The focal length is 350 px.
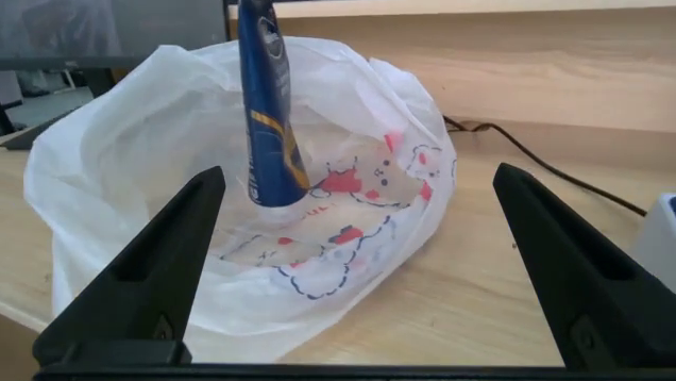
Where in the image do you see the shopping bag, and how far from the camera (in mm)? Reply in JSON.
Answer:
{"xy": [93, 191], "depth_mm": 259}

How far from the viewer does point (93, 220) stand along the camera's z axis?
0.24m

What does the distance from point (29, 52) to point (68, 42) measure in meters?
0.07

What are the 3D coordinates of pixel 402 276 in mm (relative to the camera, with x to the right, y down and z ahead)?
(50, 68, 273)

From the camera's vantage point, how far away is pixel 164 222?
0.09 metres

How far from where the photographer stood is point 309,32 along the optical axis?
0.58 m

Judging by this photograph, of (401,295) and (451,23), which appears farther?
(451,23)

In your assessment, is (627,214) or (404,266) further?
(627,214)

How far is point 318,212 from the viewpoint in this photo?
0.35 m

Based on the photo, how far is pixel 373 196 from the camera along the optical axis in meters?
0.37

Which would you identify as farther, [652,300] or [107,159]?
[107,159]

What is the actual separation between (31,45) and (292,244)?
56.2 cm

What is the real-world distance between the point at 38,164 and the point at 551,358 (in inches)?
13.84

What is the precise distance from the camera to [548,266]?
0.297 ft

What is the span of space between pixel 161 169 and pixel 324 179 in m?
0.17

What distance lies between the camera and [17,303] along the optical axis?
0.27 m

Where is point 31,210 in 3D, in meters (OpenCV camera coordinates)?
(-0.348, 0.022, 0.387)

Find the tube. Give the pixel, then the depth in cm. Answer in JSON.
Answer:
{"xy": [269, 116], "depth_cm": 26.3}

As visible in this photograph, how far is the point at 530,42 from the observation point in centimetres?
48.4
